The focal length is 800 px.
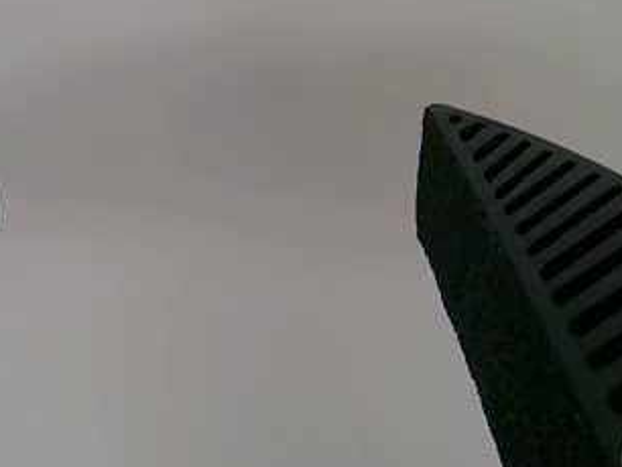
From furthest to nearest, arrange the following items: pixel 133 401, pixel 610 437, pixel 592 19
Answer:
pixel 592 19 > pixel 133 401 > pixel 610 437

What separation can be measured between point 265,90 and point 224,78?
0.052 feet

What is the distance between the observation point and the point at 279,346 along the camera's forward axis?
0.872 feet

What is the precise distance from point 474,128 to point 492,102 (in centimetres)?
17.9

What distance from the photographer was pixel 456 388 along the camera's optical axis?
266 mm

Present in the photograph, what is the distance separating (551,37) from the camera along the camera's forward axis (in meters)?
0.30

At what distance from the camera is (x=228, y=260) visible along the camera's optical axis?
0.27m

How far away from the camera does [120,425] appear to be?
256 mm

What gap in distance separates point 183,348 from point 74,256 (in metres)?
0.05

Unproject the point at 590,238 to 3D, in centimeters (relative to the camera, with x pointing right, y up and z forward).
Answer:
(3.4, 0.0, 10.0)

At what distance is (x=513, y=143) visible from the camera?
11.7 centimetres

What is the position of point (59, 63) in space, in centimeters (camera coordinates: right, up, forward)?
(-9.4, 6.3, 28.8)

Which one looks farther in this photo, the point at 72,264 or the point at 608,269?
the point at 72,264

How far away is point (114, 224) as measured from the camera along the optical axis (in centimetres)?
27.3

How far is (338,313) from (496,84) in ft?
0.34

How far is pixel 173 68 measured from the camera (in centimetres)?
29.0

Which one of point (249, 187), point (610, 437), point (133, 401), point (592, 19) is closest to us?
point (610, 437)

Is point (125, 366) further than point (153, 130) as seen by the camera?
No

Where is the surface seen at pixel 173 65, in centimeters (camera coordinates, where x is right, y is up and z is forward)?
(-5.1, 6.3, 29.0)

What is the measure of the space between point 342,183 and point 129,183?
7.5 centimetres

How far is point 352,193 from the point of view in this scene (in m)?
0.28

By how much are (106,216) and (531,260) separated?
0.20 meters

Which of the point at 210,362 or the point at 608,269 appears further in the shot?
the point at 210,362
